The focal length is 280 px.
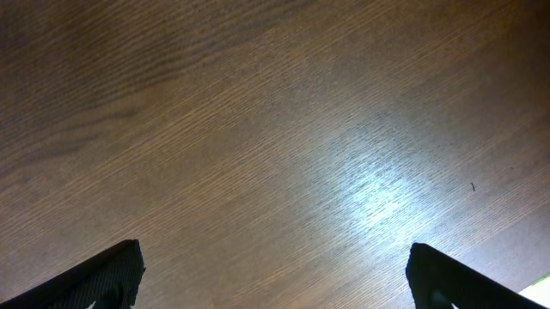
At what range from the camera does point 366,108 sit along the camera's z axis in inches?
9.08

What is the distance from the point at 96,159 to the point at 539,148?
39.4 cm

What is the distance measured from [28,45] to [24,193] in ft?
0.36

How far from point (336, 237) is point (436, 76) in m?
0.17

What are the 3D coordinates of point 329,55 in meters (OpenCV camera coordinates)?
(0.044, -0.076, 0.216)

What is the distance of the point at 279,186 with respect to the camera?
238 millimetres

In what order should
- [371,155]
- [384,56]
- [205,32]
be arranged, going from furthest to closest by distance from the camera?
[371,155]
[384,56]
[205,32]

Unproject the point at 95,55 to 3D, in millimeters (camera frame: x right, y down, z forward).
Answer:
(-123, -69, 193)

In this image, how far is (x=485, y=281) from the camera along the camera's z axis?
6.5cm

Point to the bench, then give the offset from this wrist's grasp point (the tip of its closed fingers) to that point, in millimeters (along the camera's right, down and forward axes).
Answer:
(275, 129), offset (3, -54, 130)

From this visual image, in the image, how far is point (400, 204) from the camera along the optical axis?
259 mm

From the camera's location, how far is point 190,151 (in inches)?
8.63

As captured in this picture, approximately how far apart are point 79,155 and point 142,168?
4.6cm

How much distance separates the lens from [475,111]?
0.25m

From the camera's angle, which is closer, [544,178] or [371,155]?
[371,155]

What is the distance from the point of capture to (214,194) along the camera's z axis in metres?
0.23

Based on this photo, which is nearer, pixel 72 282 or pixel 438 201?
pixel 72 282

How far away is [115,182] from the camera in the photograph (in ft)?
0.71
